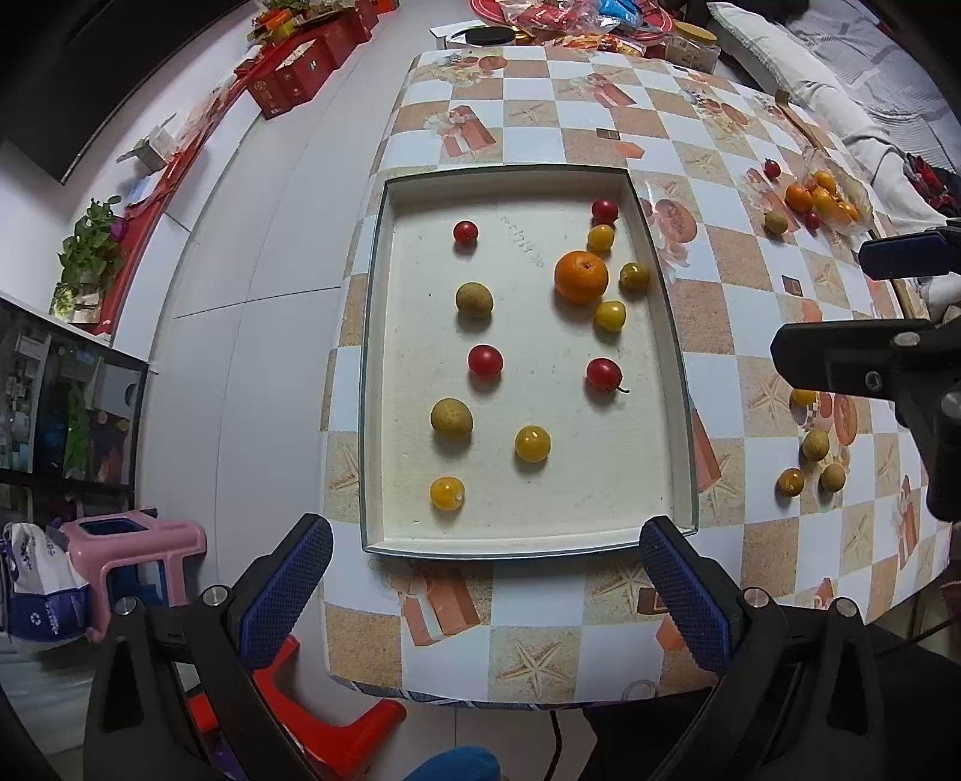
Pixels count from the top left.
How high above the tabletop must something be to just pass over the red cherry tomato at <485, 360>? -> 20 millimetres.
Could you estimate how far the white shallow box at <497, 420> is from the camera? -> 249 millimetres.
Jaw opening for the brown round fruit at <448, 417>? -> 26 millimetres.
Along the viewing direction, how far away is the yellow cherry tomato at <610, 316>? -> 240 millimetres.
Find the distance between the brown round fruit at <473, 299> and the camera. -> 244 millimetres.
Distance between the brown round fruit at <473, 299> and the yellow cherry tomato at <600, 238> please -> 114 millimetres.
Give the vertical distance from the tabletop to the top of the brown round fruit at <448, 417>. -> 28 millimetres.
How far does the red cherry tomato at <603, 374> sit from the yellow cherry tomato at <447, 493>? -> 126 millimetres.
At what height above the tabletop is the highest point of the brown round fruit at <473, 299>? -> 27 millimetres.
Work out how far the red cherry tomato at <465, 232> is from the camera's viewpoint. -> 266 millimetres.
